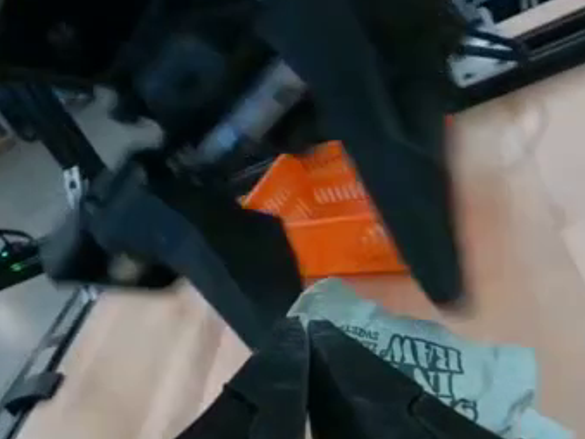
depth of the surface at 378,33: 13.5 centimeters
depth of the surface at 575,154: 39.5 centimeters
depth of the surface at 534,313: 29.9 centimeters
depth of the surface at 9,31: 13.0 centimeters
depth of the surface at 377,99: 12.3 centimeters
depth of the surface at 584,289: 29.7 centimeters
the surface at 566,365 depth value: 26.5 centimeters
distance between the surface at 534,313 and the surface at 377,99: 21.9 centimeters
